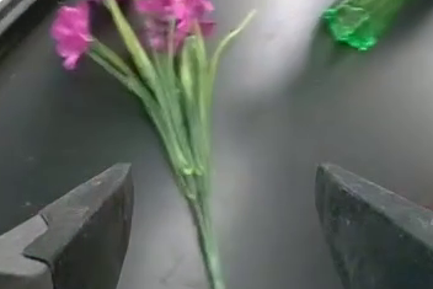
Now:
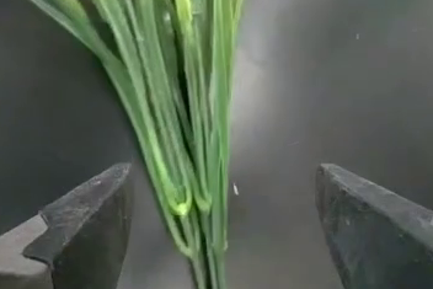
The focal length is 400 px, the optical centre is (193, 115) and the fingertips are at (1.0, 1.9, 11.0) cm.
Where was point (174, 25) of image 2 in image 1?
[181, 93]
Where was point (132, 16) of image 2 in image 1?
[164, 86]
